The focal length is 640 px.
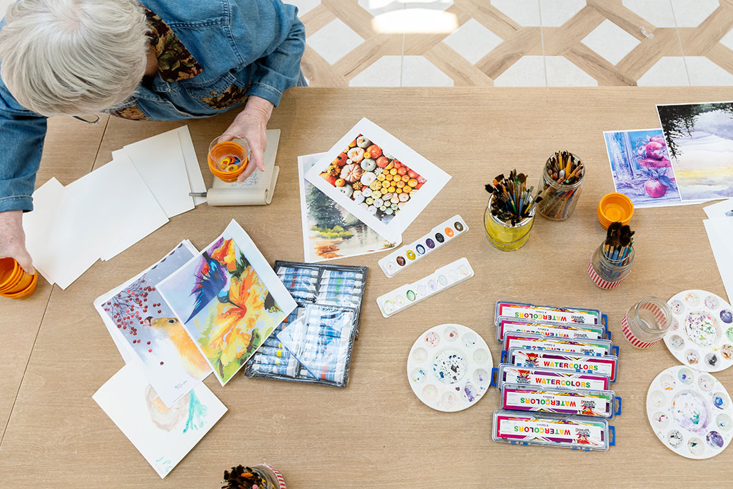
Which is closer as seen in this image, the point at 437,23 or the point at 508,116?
the point at 508,116

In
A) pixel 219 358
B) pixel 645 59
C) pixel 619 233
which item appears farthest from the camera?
pixel 645 59

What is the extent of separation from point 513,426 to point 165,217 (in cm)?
86

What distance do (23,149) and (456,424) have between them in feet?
3.49

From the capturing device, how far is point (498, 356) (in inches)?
49.6

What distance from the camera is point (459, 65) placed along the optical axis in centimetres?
242

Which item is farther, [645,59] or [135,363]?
[645,59]

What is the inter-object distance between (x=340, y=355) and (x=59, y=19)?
78 centimetres

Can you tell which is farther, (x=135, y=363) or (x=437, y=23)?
(x=437, y=23)

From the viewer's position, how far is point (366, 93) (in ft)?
5.03

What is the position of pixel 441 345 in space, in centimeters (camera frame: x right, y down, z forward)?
(15, 19, 127)

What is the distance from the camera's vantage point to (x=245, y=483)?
1.14 m

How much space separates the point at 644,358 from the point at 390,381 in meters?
0.50

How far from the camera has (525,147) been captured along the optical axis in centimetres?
140

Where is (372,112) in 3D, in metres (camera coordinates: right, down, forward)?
(0.02, -0.31, 1.50)

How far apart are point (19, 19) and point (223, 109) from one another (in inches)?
17.4

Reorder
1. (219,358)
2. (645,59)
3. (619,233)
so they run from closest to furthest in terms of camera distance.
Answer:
(619,233), (219,358), (645,59)

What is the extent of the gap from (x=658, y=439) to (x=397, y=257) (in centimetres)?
62

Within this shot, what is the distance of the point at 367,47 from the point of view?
2.50 m

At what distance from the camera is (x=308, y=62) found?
248 centimetres

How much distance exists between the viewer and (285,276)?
1.39 meters

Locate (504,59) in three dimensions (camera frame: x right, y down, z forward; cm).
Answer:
(55, -73, 240)

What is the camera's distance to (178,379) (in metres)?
1.35
